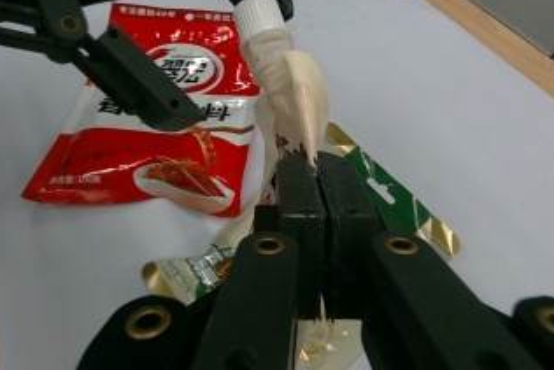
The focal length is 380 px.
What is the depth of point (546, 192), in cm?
31.0
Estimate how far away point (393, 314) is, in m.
0.06
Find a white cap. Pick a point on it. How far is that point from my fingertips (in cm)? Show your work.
Where the fingertips would meet: at (308, 181), depth: about 11.2 cm
White cap: at (258, 16), depth: about 12.3 cm
Forward = object depth - fingertip depth = 12.3 - 11.2 = 1.1 cm
Right of the fingertips: about -1.5 cm
Down from the fingertips: about -5.3 cm
Distance = sqrt(forward^2 + right^2 + down^2) = sqrt(1.1^2 + (-1.5)^2 + (-5.3)^2) = 5.6 cm
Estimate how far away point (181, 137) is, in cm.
29.2
